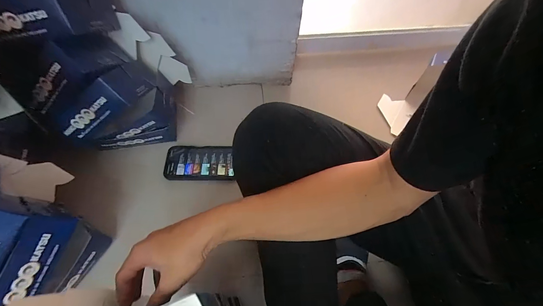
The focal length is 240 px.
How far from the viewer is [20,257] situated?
34.1 centimetres

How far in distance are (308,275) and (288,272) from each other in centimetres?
3.3

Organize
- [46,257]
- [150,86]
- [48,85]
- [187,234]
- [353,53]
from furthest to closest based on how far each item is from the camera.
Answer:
[353,53] > [150,86] > [48,85] > [46,257] > [187,234]

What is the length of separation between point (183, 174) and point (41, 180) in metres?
0.243

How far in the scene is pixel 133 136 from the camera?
54.1 centimetres

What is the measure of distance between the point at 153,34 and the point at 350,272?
1.857 ft

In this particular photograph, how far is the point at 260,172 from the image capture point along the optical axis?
376 millimetres

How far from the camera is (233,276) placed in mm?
450

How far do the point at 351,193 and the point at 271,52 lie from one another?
0.440m

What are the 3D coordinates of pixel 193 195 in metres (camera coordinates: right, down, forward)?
(-0.217, 0.118, 0.678)

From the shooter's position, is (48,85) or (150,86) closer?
(48,85)

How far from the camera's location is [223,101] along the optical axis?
0.738 metres

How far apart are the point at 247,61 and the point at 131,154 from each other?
14.24 inches

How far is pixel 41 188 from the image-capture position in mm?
446

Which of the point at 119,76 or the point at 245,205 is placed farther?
the point at 119,76

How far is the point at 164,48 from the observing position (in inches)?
20.12

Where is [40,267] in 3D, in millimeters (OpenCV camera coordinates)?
(-338, 168, 357)

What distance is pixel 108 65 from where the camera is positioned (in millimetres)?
439

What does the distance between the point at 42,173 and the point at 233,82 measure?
45.6 centimetres

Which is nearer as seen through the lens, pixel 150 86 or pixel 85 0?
pixel 85 0

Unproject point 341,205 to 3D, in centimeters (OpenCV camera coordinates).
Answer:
(8.3, 6.2, 28.8)

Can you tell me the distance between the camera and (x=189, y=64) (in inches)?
24.58

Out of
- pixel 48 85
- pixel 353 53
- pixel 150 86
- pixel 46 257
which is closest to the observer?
pixel 46 257
